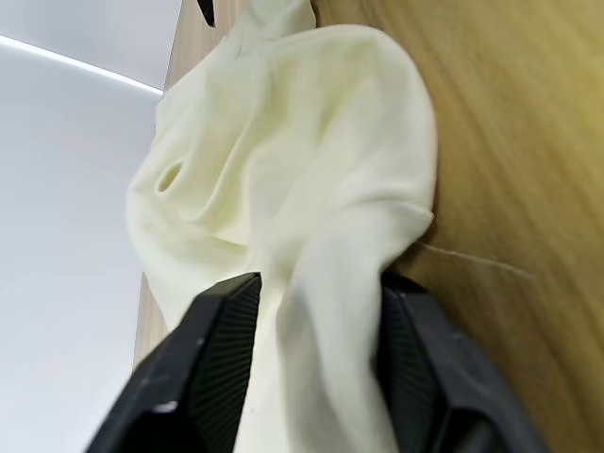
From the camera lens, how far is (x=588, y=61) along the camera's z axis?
64 mm

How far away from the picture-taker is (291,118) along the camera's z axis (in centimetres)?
12.3

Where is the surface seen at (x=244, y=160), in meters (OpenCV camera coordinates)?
(-0.030, -0.041, 0.137)

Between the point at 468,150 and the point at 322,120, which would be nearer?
the point at 468,150

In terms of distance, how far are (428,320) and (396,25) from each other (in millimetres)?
102

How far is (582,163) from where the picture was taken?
6.3 centimetres

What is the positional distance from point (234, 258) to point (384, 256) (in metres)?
0.095

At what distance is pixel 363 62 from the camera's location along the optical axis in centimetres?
10.0

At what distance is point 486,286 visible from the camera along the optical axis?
0.238 feet

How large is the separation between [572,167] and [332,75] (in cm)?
8.1

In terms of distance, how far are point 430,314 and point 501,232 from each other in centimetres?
3.0

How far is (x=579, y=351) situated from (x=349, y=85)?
10.2cm

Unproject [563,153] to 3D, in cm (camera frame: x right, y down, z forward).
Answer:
(6.0, -2.1, 6.6)

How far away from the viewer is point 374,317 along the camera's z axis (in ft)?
0.235

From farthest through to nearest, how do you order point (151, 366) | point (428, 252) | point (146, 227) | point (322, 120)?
point (146, 227) → point (322, 120) → point (428, 252) → point (151, 366)

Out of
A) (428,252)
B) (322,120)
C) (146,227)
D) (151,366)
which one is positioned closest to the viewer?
(151,366)

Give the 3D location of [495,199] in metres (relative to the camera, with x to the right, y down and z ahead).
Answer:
(0.048, -0.012, 0.073)

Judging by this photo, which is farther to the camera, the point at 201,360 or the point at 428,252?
the point at 428,252

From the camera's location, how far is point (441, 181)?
0.259ft

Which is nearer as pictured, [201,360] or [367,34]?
[201,360]

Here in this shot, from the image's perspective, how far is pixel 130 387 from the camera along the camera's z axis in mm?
57

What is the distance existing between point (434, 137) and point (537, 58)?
0.096 ft

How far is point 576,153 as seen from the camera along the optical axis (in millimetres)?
64
